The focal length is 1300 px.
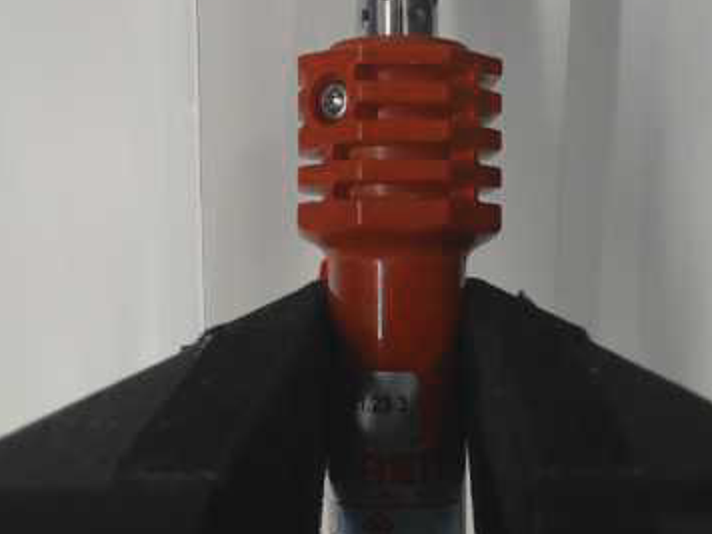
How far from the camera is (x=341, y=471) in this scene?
0.494 feet

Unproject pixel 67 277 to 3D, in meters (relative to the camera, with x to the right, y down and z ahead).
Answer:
(-0.046, 0.002, 0.209)

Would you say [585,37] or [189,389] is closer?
[189,389]

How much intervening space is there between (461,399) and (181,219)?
2.92 inches

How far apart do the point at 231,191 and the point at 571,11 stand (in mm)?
62

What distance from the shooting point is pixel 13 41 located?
19.9 centimetres

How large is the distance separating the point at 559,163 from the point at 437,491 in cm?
8.1

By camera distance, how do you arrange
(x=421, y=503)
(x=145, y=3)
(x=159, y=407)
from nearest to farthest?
(x=159, y=407), (x=421, y=503), (x=145, y=3)

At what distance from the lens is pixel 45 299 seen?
0.209m

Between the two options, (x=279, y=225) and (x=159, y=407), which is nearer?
(x=159, y=407)

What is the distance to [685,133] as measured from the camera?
0.218m

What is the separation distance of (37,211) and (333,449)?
78 mm

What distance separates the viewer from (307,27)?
0.203 meters

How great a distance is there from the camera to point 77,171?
0.205 meters

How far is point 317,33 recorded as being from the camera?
203 millimetres

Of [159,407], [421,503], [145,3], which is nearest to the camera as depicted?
[159,407]

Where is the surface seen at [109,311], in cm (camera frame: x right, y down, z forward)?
(-4.0, 0.7, 21.1)

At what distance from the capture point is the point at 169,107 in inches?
8.05

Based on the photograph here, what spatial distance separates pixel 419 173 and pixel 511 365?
3.7 centimetres

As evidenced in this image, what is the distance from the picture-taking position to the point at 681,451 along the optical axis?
90 millimetres

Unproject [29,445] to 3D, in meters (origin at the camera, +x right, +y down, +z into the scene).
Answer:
(-0.023, 0.012, 0.091)

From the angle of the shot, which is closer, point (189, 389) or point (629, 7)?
point (189, 389)

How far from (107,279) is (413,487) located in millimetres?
81
